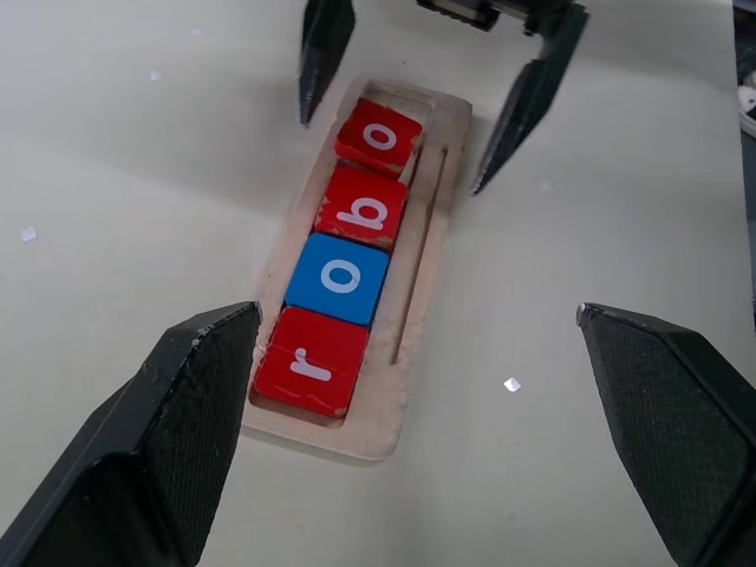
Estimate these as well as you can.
Looking at the picture, what's the actual width of the wooden tray? No need to be exact.
It's about 6cm across.
Can you tell how far the wooden tray is from the camera? No need to be exact.
Approximately 17cm.
